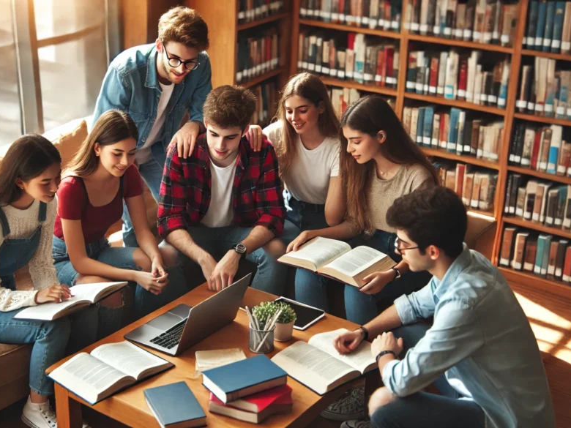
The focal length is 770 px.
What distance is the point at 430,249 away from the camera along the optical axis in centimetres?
218

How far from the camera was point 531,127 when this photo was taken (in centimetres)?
411

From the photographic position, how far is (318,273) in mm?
2953

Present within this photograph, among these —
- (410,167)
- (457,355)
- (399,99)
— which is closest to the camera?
(457,355)

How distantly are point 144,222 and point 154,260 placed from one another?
197 mm

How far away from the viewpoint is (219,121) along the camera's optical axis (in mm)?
2865

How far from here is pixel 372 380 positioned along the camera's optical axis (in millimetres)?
2709

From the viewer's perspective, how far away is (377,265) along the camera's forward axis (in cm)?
289

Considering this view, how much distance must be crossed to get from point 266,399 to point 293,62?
294 cm

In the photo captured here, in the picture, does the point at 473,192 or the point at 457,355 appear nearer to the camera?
the point at 457,355

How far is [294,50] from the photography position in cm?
468

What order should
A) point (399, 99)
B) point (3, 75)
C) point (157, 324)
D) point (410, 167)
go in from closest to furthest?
point (157, 324) → point (410, 167) → point (3, 75) → point (399, 99)

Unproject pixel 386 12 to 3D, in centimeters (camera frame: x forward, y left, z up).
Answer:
(435, -56, 113)

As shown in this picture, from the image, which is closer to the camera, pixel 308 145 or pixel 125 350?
pixel 125 350

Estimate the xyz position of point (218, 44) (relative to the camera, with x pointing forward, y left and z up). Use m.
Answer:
(4.26, 0.37, 0.94)

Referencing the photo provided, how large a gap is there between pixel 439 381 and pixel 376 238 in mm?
829

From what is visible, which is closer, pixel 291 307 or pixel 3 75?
pixel 291 307

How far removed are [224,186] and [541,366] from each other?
4.82ft

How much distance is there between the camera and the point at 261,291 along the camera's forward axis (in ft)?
9.42

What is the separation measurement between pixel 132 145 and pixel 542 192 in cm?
231

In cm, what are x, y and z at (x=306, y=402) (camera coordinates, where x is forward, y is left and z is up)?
(224, -6, -55)

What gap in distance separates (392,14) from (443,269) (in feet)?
8.15

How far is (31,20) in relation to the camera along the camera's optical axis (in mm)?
3720
